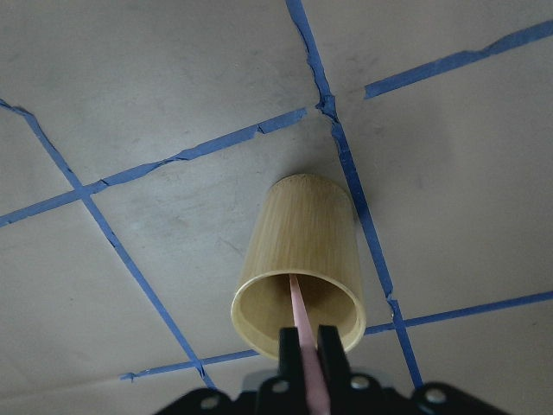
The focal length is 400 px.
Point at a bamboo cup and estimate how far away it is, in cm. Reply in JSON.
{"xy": [304, 233], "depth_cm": 26.1}
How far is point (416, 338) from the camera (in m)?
0.418
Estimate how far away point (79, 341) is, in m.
0.477
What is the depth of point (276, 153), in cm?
33.1
